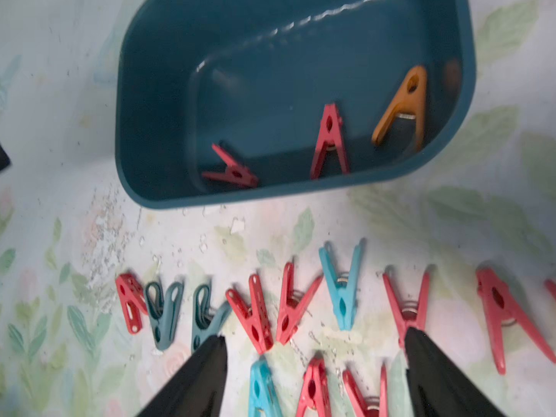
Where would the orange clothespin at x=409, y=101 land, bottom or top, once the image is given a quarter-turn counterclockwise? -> top
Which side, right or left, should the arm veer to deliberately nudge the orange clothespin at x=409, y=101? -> right
